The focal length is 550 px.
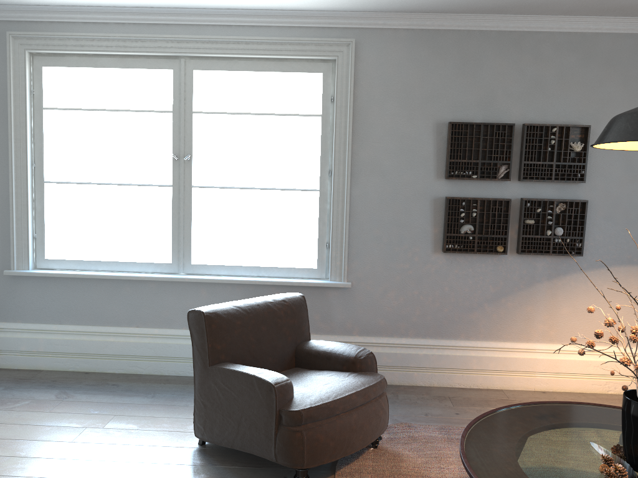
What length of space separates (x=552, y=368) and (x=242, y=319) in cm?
247

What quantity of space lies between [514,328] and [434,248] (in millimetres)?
865

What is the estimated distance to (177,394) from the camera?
12.7 ft

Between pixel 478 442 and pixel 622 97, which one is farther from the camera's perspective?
pixel 622 97

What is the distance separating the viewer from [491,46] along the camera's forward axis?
4.00 m

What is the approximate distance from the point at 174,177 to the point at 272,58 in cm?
116

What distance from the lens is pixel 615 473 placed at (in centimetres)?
194

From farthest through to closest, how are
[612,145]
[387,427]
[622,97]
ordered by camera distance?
[622,97] > [387,427] > [612,145]

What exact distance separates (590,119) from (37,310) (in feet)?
14.5

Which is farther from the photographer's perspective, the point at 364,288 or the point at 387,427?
the point at 364,288

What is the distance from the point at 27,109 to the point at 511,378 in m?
4.17

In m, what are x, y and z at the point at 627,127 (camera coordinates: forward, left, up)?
(1.82, -1.02, 0.36)

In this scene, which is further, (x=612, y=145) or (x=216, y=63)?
(x=216, y=63)

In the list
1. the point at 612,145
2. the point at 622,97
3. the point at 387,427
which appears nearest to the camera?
the point at 612,145

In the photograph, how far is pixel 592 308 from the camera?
226cm

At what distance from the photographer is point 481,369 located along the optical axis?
417 cm

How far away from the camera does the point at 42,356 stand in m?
4.30

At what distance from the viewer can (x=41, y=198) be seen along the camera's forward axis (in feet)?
14.0

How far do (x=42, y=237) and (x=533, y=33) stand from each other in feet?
13.1

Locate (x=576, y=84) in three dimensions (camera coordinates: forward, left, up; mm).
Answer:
(4004, -1867, 1092)

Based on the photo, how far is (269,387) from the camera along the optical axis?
2.66 meters

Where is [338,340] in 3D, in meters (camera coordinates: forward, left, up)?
(4.21, -0.15, -0.80)

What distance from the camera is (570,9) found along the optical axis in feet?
12.3
